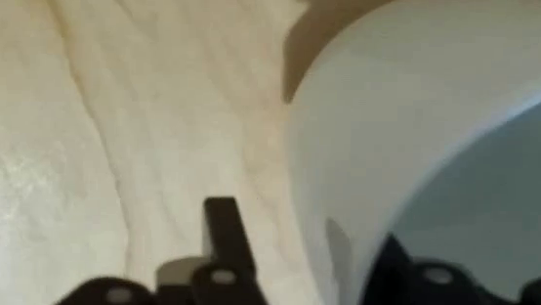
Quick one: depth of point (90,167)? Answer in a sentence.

Point (90,167) lies at roughly 202 millimetres from the camera.

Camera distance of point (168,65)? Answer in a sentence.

The depth of point (168,65) is 195 millimetres.

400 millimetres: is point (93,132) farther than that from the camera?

No.

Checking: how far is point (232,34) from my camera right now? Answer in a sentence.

Point (232,34) sits 195 millimetres from the camera.

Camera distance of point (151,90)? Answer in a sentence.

The estimated depth of point (151,90) from the camera is 196 millimetres.

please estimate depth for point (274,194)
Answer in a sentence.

Point (274,194) sits 213 millimetres from the camera.

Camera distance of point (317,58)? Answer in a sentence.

The distance from the camera to point (317,58) comes out to 199 millimetres.

